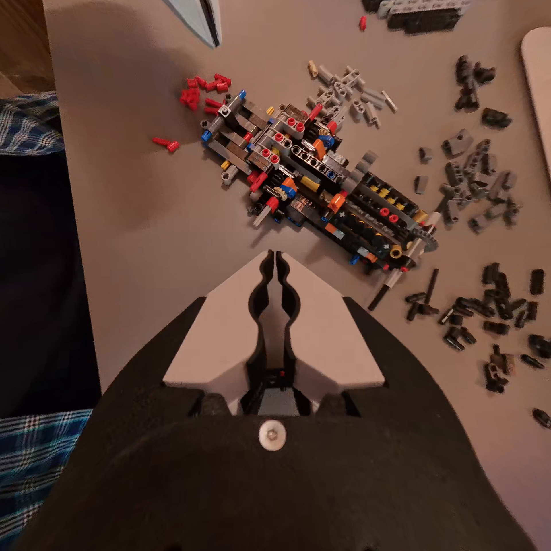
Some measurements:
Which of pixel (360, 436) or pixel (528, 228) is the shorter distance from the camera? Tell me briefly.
In the depth comparison of pixel (360, 436) and pixel (528, 228), the closer one is pixel (360, 436).
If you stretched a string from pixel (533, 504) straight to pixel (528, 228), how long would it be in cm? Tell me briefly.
The real-world distance between pixel (533, 504) and pixel (528, 228) is approximately 22.5 centimetres.
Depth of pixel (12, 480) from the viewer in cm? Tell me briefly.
The depth of pixel (12, 480) is 14.4 centimetres.
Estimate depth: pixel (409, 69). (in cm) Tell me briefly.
The camera sees pixel (409, 69) at a depth of 23.1 centimetres.
